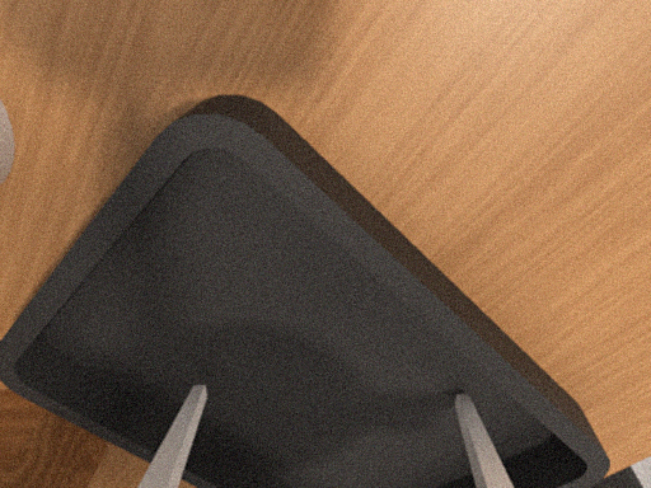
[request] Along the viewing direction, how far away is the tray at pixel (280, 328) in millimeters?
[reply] 122
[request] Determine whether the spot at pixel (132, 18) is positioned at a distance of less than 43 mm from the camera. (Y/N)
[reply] N.
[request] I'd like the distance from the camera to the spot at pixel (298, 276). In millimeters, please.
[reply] 112
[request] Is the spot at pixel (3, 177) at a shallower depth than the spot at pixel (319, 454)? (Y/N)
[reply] Y.
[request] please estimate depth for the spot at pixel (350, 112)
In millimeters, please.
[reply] 91
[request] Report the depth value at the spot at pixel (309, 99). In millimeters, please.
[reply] 90
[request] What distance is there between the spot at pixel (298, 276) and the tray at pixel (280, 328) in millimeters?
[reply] 20
